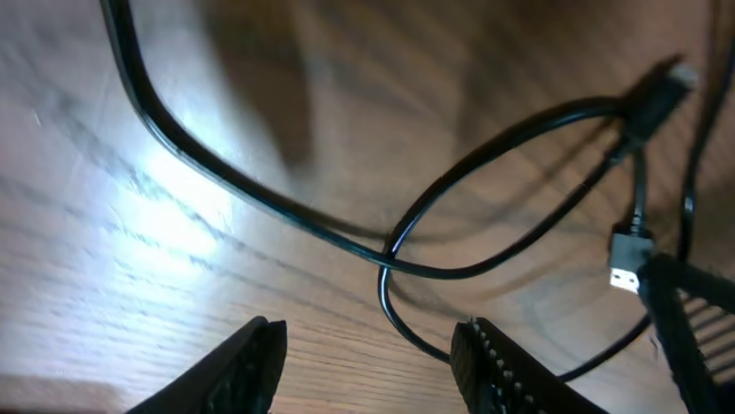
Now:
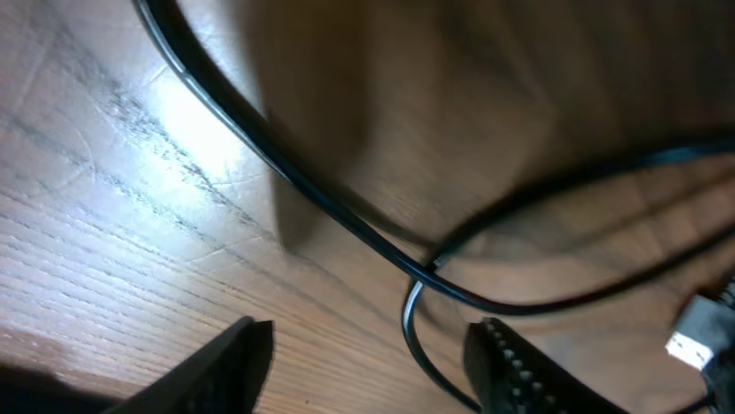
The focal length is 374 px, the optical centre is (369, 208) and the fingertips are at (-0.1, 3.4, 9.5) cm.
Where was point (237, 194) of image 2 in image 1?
[230, 229]
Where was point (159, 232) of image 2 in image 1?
[177, 271]
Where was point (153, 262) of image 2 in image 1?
[177, 297]
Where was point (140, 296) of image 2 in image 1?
[171, 328]
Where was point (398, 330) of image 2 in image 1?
[384, 316]
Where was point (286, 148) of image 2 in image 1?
[259, 188]
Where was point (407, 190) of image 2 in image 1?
[354, 200]
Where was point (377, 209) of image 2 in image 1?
[338, 219]
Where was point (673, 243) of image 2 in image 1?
[569, 191]
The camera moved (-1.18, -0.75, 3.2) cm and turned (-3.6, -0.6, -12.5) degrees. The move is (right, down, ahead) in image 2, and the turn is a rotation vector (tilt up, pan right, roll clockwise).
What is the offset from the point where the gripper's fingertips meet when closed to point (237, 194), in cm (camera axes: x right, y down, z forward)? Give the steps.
Same point in image 1: (230, 229)
Lens distortion: small
With the camera's turn undone = (230, 229) rotated by (3.6, 0.6, 12.5) degrees = (236, 176)
Shift in y = 176 − 194 = -18 px
Pixels from centre = 176 − 208 = -32 px
Depth = (focal length × move down − pixels from centre × move ahead) ÷ shift = (374 × (-0.75) − (-32) × 3.2) ÷ (-18) = (-280.5 − (-102.4)) ÷ (-18) = -178.1 ÷ (-18) = 9.9 cm
Right of the camera = (x − centre x) × depth ÷ focal length = (237 − 369) × 9.9 ÷ 374 = -3.5 cm
Down from the camera = (y − centre y) × depth ÷ focal length = (194 − 208) × 9.9 ÷ 374 = -0.4 cm
From the fingertips = (right, down, depth) − fingertips = (-3.5, -0.4, 9.9) − (-0.1, 3.4, 9.5) = (-3.4, -3.8, 0.4) cm
If I closed now, would that point be between the fingertips? no
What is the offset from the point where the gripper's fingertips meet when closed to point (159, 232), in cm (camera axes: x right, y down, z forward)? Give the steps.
Same point in image 1: (177, 271)
Lens distortion: small
With the camera's turn undone = (177, 271) rotated by (3.6, 0.6, 12.5) degrees = (176, 205)
Shift in y = 205 − 232 = -27 px
Pixels from centre = 205 − 208 = -3 px
Depth = (focal length × move down − pixels from centre × move ahead) ÷ shift = (374 × (-0.75) − (-3) × 3.2) ÷ (-27) = (-280.5 − (-9.6)) ÷ (-27) = -270.9 ÷ (-27) = 10.0 cm
Right of the camera = (x − centre x) × depth ÷ focal length = (159 − 369) × 10.0 ÷ 374 = -5.6 cm
Down from the camera = (y − centre y) × depth ÷ focal length = (232 − 208) × 10.0 ÷ 374 = 0.6 cm
From the fingertips = (right, down, depth) − fingertips = (-5.6, 0.6, 10.0) − (-0.1, 3.4, 9.5) = (-5.5, -2.8, 0.5) cm
If I closed now, would that point be between the fingertips? no
